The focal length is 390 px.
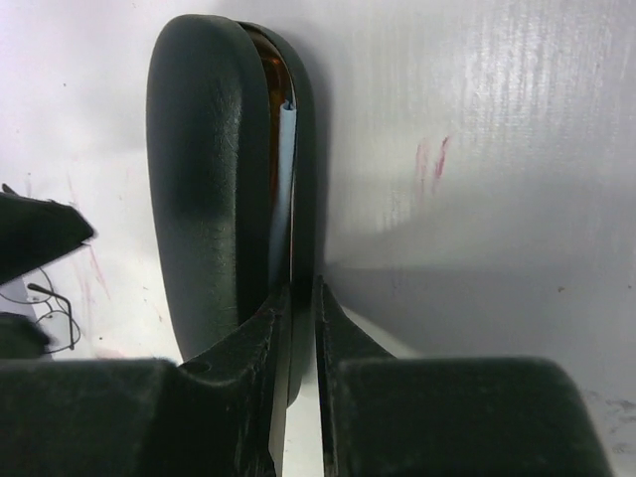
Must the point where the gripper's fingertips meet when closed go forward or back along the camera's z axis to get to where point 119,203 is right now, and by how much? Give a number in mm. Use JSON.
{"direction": "forward", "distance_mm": 112}

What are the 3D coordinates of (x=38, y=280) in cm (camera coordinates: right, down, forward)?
(-38.2, 5.4, 52.1)

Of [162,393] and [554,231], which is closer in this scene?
[162,393]

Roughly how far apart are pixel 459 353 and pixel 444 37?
9.0cm

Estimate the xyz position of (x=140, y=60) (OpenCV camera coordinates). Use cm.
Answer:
(-8.8, -8.8, 18.9)

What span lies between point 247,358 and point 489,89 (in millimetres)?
83

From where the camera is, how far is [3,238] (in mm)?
128

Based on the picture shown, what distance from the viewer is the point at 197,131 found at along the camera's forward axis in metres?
0.116

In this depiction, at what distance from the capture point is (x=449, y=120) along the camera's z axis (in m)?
0.102

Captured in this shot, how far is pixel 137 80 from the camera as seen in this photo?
0.197m

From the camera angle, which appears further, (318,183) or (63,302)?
(63,302)

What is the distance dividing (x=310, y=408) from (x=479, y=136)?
0.147 m

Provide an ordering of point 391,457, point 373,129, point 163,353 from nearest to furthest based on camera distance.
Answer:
point 391,457
point 373,129
point 163,353

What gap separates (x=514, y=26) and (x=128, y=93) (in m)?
0.193

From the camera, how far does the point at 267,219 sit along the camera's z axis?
117 mm

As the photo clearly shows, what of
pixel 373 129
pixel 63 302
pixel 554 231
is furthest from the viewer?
pixel 63 302

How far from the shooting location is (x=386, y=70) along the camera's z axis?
109 millimetres

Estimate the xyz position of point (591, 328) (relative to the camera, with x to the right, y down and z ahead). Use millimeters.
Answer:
(66, 22, 94)

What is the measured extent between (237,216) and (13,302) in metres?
0.737

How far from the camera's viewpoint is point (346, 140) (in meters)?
0.125

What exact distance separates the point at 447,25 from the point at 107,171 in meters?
0.238

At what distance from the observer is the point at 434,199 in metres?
0.111

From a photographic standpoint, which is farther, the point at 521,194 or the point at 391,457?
the point at 521,194

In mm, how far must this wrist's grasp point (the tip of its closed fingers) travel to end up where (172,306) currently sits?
63

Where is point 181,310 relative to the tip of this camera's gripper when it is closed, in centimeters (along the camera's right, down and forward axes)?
(-5.2, 0.9, 1.2)

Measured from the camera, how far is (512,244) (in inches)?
3.97

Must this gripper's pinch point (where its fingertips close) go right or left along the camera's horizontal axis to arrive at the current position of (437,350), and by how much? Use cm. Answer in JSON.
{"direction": "right", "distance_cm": 4.4}
